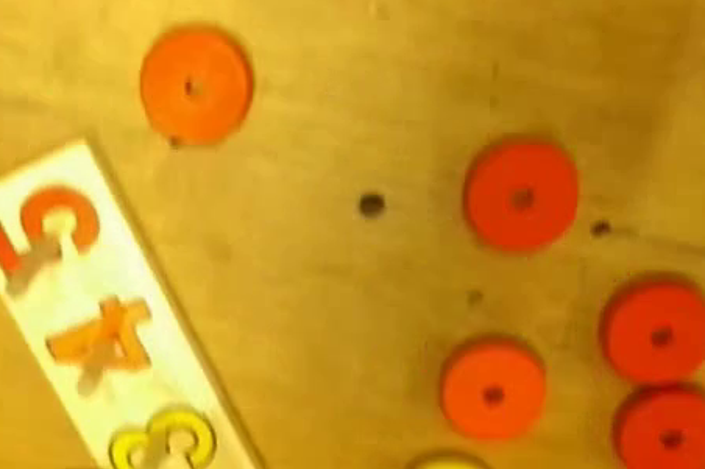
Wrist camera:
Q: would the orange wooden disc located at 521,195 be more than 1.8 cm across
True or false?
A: True.
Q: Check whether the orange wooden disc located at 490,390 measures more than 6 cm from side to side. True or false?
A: False.
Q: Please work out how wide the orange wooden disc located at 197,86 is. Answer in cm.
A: Looks like 3.8 cm.
